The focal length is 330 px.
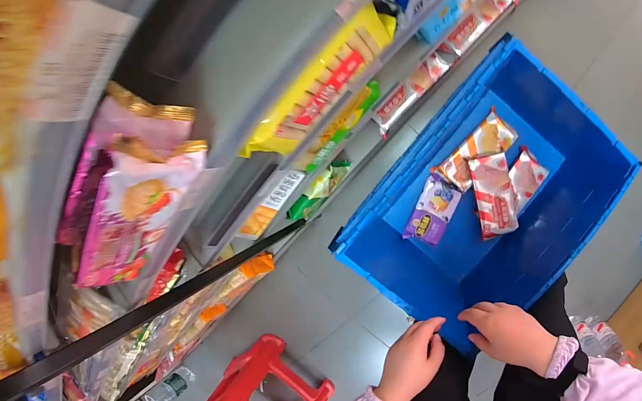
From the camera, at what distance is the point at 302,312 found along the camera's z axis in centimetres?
110.1

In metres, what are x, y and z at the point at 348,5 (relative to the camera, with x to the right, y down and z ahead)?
(0.017, -0.150, 0.222)

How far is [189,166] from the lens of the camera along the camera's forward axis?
0.869ft

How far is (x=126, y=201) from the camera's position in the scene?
0.749 feet

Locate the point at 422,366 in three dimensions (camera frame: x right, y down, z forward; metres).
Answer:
(0.115, 0.211, 0.358)

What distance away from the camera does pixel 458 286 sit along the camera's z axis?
92.9 cm

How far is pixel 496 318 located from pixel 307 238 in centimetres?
75.7

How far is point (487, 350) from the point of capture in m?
0.337

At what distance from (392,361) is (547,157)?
78.1cm

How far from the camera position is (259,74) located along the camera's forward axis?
0.242 meters

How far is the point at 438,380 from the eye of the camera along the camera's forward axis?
563 millimetres

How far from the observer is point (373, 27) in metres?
0.320

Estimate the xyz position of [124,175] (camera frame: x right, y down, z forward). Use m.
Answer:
(-0.146, -0.013, 0.211)

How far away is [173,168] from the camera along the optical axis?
0.253 metres
